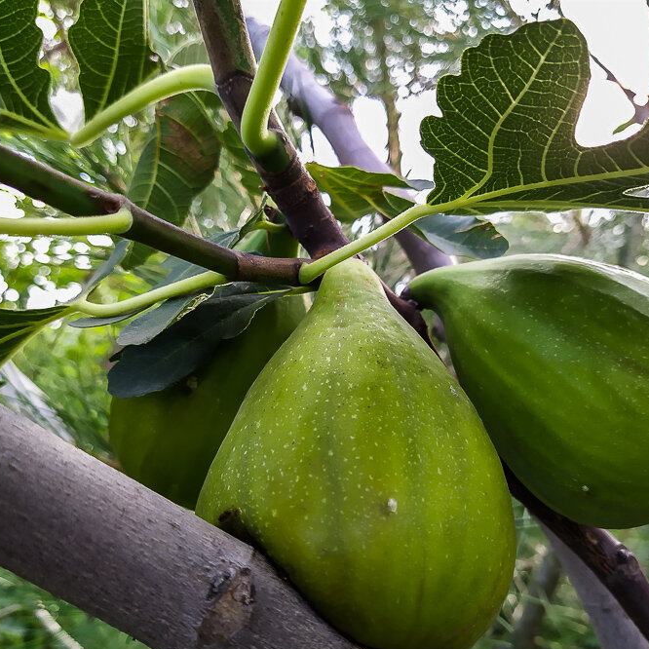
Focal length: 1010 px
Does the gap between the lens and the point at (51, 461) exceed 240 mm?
No
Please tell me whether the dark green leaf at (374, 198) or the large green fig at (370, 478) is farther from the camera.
The dark green leaf
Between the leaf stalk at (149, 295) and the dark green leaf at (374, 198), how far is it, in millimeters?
61 mm
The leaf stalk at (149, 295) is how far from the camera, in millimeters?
186 mm
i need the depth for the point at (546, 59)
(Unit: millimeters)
153 mm
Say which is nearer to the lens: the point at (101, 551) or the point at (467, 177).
The point at (101, 551)
